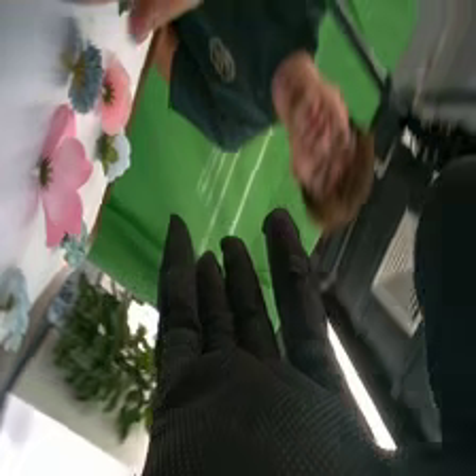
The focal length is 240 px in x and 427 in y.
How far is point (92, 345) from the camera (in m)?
2.714
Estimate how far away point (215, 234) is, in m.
1.528
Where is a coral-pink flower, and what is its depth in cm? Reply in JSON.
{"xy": [62, 166], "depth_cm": 20.7}
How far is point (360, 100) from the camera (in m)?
1.516
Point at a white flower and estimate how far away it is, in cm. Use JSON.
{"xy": [15, 304], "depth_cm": 21.5}
